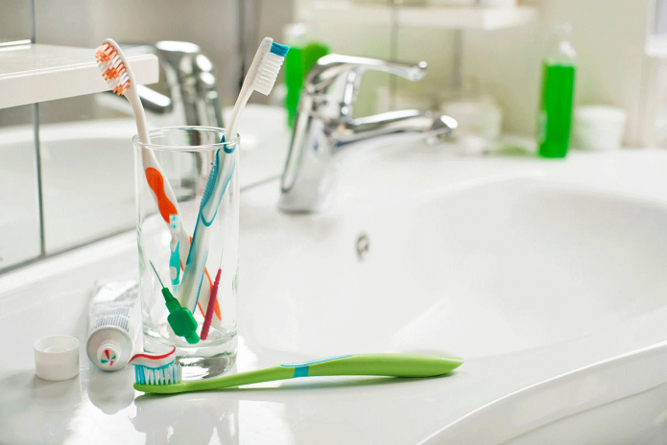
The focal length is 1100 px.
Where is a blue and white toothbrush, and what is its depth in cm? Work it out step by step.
Position in the image: (225, 170)
Endpoints: (182, 306), (269, 37)
Size in the image = sqrt((269 - 182)^2 + (306 - 37)^2) = 283 px
Actual size: about 16.4 cm
Depth = focal length * actual size / size in the image = 1100 * 16.4 / 283 = 63.7 cm
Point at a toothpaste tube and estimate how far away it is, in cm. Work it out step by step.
Position in the image: (114, 325)
Endpoints: (107, 370), (121, 282)
Size in the image = sqrt((121 - 107)^2 + (370 - 282)^2) = 89 px
Actual size: about 5.4 cm
Depth = focal length * actual size / size in the image = 1100 * 5.4 / 89 = 66.7 cm
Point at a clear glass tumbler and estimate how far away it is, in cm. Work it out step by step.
Position in the image: (175, 234)
Endpoints: (180, 127), (196, 378)
Size in the image = sqrt((196 - 180)^2 + (378 - 127)^2) = 252 px
Actual size: about 14.8 cm
Depth = focal length * actual size / size in the image = 1100 * 14.8 / 252 = 64.6 cm
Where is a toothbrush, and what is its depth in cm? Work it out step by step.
Position in the image: (301, 370)
Endpoints: (134, 385), (463, 362)
Size in the image = sqrt((463 - 134)^2 + (385 - 362)^2) = 330 px
Actual size: about 19.3 cm
Depth = focal length * actual size / size in the image = 1100 * 19.3 / 330 = 64.3 cm
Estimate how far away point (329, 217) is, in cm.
93.6
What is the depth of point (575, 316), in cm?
94.7
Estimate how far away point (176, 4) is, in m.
0.874
